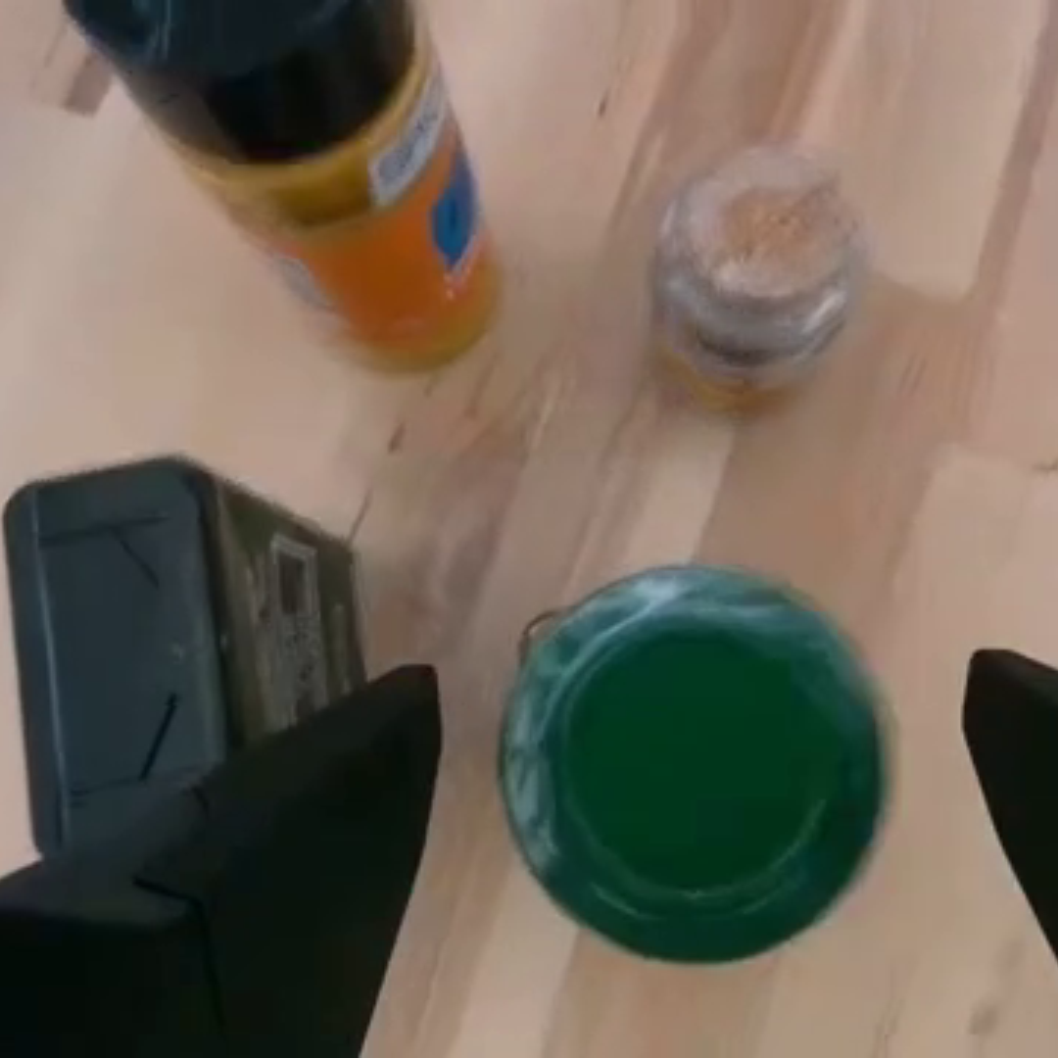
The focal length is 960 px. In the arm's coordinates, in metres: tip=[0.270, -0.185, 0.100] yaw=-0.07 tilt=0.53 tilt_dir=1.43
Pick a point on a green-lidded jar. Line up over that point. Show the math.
Green-lidded jar: at (692, 768)
Going straight down, the gripper lands at: (695, 705)
Offset right in the picture ≈ -0.001 m
Offset up in the picture ≈ -0.007 m
Picture right, in the arm's axes = (cos(yaw), sin(yaw)) = (cos(-0.07), sin(-0.07)) = (0.998, -0.070)
Picture up, in the arm's axes = (-sin(yaw), cos(yaw)) = (0.070, 0.998)
Move = offset right × picture right + offset up × picture up = -0.001 × (0.998, -0.070) + (-0.007) × (0.070, 0.998) = (-0.001, -0.007) m
Goal = tip + move = (0.270, -0.185) + (-0.001, -0.007) = (0.269, -0.192) m
Length of the move = √((-0.001)² + (-0.007)²) = 0.007 m
Already lined up (within 0.02 m)? 0.007 < 0.02, so yes
